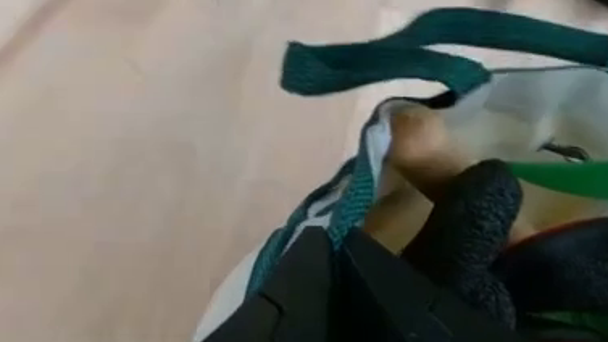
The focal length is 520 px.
viewer distance to the spot at pixel (74,250) (meters) = 0.222
the spot at pixel (155,163) vs the spot at pixel (395,271) farther = spot at pixel (155,163)
foreground pick, the spot at pixel (184,176) vs the spot at pixel (18,275) = spot at pixel (18,275)
